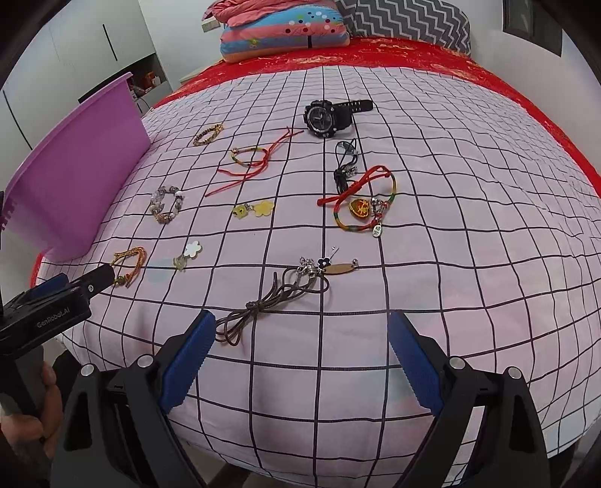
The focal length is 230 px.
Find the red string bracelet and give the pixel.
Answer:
(255, 160)

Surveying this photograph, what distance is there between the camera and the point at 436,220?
0.187 meters

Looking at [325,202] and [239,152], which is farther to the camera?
[239,152]

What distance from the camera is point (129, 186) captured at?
299mm

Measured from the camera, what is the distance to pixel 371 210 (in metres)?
0.202

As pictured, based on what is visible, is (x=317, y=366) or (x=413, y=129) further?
(x=413, y=129)

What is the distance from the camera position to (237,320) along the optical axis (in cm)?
16.4

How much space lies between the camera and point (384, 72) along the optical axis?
46.6 centimetres

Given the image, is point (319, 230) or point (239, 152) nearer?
point (319, 230)

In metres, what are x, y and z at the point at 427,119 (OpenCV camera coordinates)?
(0.201, -0.219, 0.283)

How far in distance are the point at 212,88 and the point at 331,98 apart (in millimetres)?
464

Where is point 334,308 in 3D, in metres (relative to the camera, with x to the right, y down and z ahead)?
(0.023, 0.037, 0.160)

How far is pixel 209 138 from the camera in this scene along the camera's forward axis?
0.326 meters

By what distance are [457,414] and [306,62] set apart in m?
0.923

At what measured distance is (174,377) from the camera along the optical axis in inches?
2.49

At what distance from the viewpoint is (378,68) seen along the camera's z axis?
1.605ft

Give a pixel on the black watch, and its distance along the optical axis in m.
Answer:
(327, 115), 0.262 m

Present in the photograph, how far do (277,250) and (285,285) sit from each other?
33 millimetres

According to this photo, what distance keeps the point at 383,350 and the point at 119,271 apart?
0.283 metres

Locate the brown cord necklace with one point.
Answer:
[278,293]
